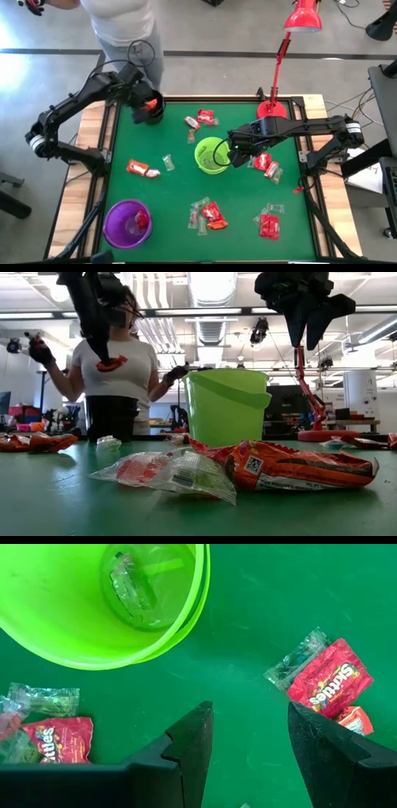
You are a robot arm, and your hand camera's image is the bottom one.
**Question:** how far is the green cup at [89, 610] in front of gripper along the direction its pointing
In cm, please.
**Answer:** 13.6 cm

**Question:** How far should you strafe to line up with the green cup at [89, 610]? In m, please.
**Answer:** 0.148 m to the left

